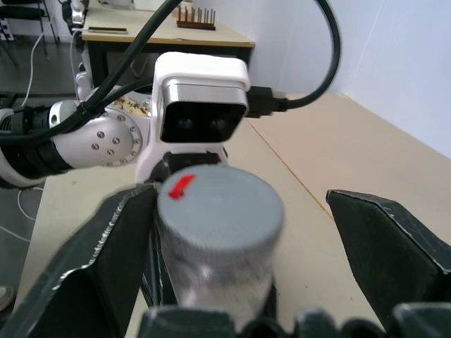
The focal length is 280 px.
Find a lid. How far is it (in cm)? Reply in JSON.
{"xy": [220, 204], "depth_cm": 9.6}
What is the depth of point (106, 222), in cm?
6.7
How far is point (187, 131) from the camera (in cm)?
15.0
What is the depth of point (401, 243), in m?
0.066
